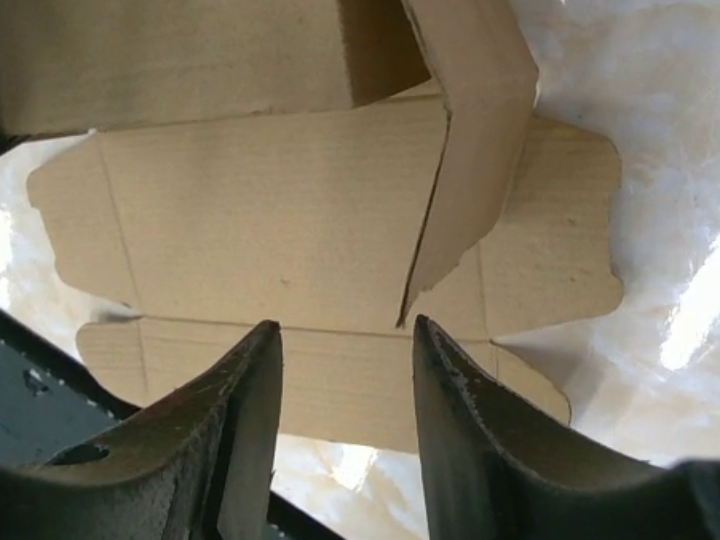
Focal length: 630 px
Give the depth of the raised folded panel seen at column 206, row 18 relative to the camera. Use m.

0.139 m

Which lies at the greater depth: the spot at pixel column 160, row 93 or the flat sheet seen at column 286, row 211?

the flat sheet seen at column 286, row 211

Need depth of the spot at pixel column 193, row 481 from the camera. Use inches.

2.6 in

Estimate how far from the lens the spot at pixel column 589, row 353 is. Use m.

0.218 m

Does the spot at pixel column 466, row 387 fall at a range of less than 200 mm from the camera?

yes

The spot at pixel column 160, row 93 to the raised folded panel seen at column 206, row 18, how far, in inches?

1.0 in

